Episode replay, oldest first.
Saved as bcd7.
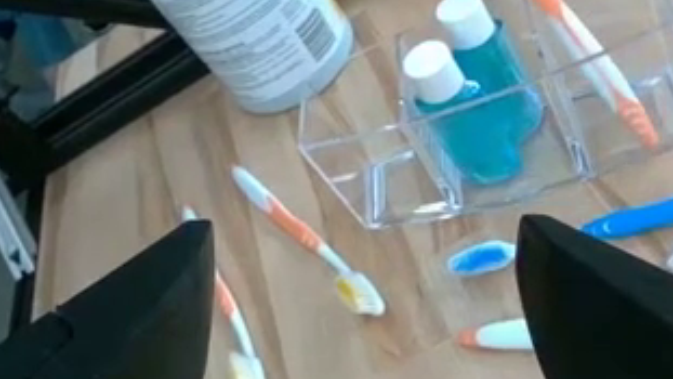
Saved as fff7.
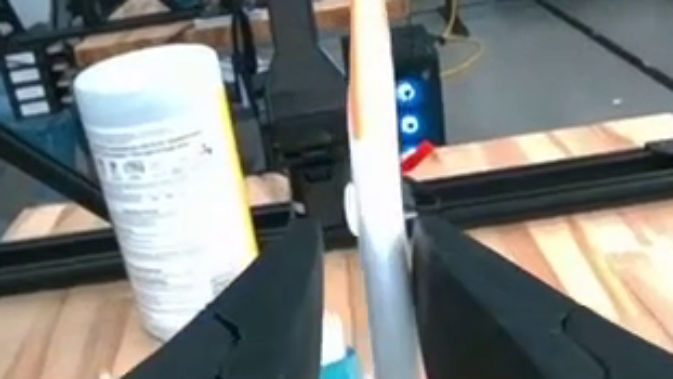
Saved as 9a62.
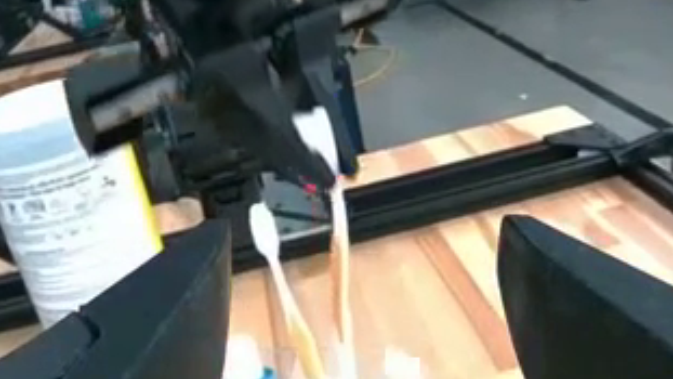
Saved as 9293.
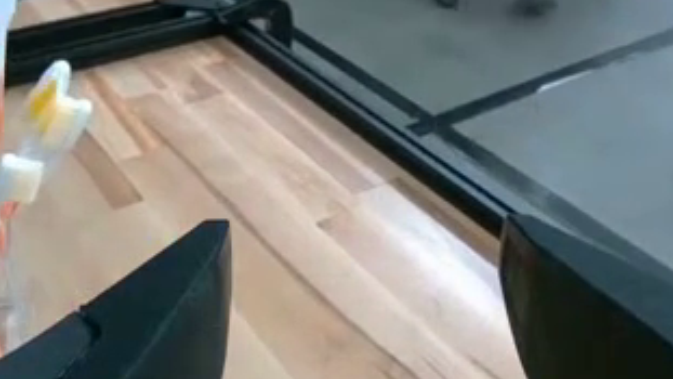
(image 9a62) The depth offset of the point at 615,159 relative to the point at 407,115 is -2.501m.
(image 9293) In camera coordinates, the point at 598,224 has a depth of 1.899m.
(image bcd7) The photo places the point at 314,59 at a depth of 0.486m.
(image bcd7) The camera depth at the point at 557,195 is 0.361m.
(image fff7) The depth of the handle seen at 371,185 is 0.117m.
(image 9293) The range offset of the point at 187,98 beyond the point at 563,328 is 0.516m.
